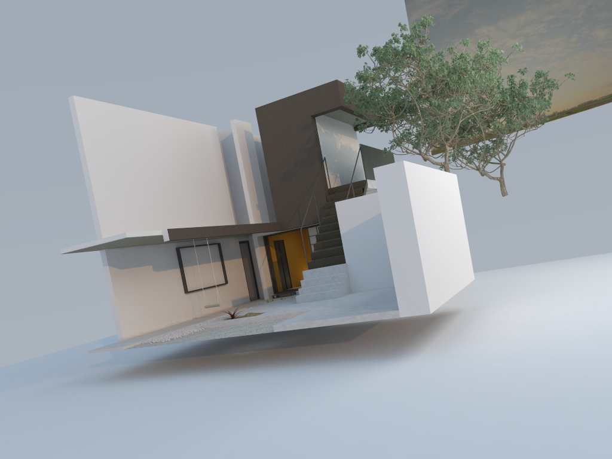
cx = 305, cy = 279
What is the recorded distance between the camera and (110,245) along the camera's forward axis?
11.6m

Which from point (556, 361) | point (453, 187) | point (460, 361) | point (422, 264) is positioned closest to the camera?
point (556, 361)

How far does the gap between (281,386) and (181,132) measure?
400 inches

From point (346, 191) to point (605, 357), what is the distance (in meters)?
9.57

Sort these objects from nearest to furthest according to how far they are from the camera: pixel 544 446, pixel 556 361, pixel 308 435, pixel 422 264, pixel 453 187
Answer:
pixel 544 446, pixel 308 435, pixel 556 361, pixel 422 264, pixel 453 187

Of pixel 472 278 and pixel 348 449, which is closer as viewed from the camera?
pixel 348 449

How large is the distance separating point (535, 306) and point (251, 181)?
9.75 metres

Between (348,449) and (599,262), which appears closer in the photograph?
(348,449)

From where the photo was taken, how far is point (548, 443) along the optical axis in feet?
14.1

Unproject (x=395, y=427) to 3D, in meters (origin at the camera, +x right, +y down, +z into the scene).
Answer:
(0.91, 1.49, 5.34)

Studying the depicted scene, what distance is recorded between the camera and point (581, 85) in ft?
69.8

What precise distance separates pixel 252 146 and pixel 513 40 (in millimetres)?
13446

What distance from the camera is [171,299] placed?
46.3 ft

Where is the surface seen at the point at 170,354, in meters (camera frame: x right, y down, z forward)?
(-3.53, 1.94, 13.72)

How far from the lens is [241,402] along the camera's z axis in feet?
24.4

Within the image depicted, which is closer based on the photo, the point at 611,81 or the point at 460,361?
the point at 460,361

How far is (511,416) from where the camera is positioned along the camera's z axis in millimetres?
5027

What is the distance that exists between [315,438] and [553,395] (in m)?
2.46

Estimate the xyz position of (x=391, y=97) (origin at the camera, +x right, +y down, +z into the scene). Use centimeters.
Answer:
(203, -432, 1250)

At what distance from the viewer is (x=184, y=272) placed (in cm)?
1456

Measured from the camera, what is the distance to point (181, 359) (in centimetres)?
1243

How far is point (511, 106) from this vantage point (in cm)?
1726

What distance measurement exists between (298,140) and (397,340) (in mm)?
7849
